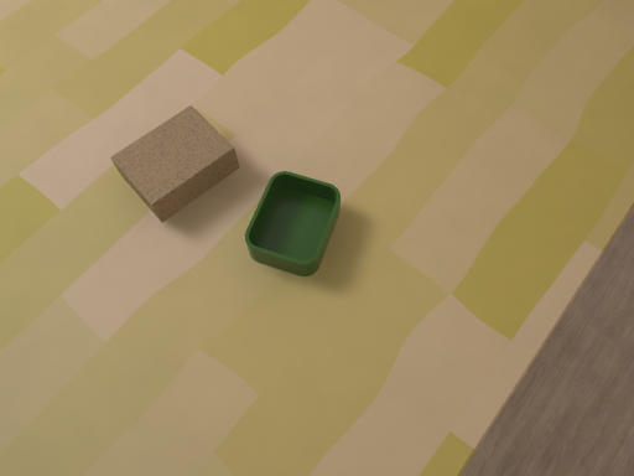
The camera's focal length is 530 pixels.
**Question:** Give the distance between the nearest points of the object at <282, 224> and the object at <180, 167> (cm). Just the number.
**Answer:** 4.0

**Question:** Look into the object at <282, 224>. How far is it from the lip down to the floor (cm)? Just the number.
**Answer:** 2.1

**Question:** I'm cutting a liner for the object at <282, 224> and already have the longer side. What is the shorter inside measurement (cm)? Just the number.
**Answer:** 5.4

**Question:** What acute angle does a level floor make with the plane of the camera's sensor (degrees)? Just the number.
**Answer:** 26

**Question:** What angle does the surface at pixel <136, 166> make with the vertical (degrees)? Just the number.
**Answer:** 90

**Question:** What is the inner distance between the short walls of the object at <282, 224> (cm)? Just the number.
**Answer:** 6.8

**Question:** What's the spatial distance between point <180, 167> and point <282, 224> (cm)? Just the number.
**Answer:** 9.5

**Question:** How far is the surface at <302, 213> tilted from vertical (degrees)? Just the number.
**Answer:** 90

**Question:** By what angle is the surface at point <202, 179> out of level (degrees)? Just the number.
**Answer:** 89

